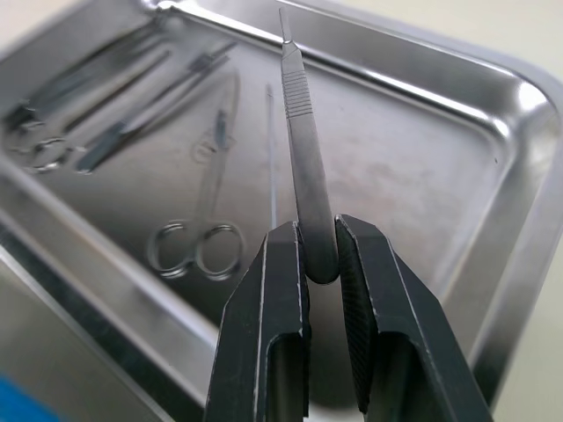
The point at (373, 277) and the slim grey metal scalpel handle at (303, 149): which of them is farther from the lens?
I think the slim grey metal scalpel handle at (303, 149).
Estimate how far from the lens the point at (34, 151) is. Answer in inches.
Somewhere near 7.8 in.
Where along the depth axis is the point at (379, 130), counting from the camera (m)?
Around 0.180 m.
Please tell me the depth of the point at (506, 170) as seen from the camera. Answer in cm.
About 15.8 cm from the camera.
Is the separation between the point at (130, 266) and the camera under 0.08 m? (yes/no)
No.
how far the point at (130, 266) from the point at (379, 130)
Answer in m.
It's about 0.138 m.
